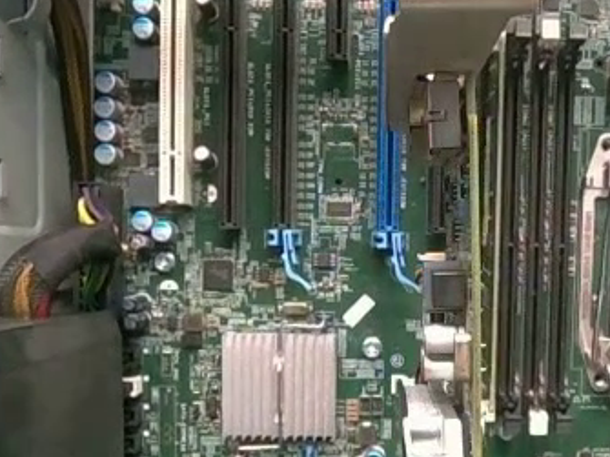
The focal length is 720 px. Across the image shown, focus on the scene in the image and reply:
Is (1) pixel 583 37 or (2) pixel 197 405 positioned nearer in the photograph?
(1) pixel 583 37

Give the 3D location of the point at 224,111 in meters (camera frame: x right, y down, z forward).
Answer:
(-0.030, -0.044, 0.287)

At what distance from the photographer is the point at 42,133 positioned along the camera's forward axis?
0.270 m

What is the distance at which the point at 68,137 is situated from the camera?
288mm

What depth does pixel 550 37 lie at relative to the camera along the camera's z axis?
0.262 m

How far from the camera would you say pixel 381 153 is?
279 millimetres

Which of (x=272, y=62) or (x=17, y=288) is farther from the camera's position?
(x=272, y=62)

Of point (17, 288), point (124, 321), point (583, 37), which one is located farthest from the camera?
point (124, 321)

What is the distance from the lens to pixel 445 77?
5.28 inches

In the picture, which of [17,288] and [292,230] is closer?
[17,288]

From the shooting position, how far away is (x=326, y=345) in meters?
0.281

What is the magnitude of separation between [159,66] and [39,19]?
4.7 cm

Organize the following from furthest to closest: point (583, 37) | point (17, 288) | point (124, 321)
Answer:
point (124, 321) > point (583, 37) > point (17, 288)

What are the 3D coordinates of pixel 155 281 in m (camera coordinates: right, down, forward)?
(-0.058, 0.021, 0.292)

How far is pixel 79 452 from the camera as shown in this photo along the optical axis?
9.01 inches

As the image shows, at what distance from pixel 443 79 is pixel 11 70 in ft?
0.553

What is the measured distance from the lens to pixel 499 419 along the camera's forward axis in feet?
0.894

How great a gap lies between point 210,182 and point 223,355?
68 millimetres

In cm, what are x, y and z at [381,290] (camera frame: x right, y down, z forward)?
(3.1, 2.5, 28.3)

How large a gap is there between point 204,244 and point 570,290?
0.481 feet

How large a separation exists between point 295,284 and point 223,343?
36 mm

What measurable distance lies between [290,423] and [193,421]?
0.039m

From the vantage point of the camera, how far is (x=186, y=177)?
28.3 cm
